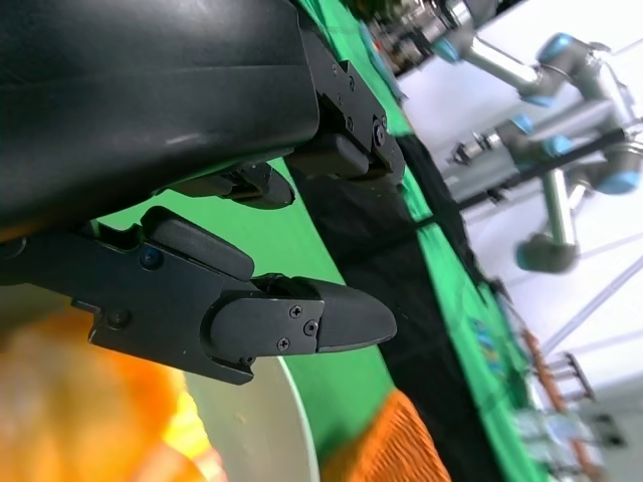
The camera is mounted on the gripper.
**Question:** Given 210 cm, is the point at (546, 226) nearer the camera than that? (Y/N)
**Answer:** Y.

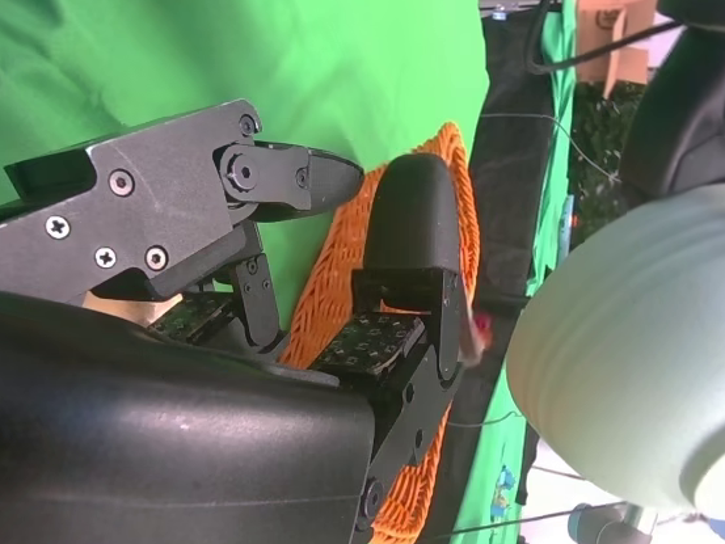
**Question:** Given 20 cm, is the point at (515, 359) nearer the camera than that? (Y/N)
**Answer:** N.

